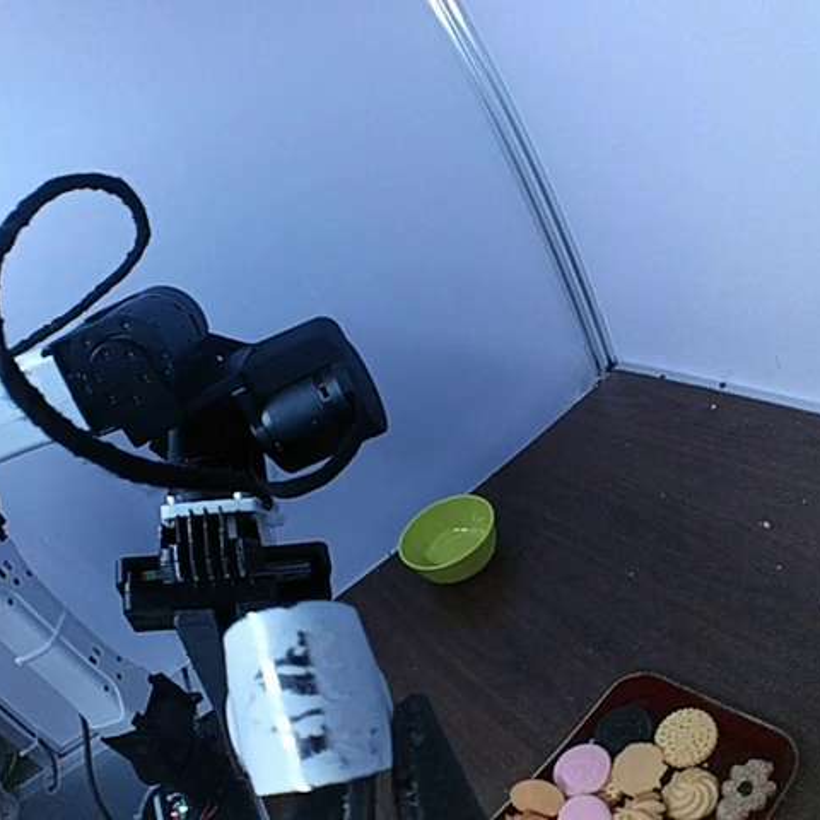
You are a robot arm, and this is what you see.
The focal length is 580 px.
<question>In the camera on the hand, the dark red tray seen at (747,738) is how much up or down from the gripper center line? (Unit: cm) Round it.</question>
<answer>down by 25</answer>
<question>sideways move needed to align with the dark red tray? (Unit: cm) Round it.</question>
<answer>right by 26</answer>
<question>How much does the wrist need to advance for the fingertips to be even with the dark red tray? (Unit: cm) Round it.</question>
<answer>12</answer>
